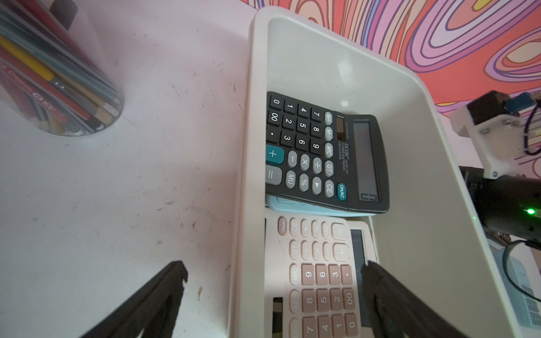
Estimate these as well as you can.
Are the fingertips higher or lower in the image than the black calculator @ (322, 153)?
Lower.
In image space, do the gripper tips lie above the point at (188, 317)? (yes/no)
Yes.
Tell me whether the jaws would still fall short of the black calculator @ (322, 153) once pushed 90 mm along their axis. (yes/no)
Yes.
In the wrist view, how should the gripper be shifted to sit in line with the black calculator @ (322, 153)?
Right by 58 mm, up by 4 mm.
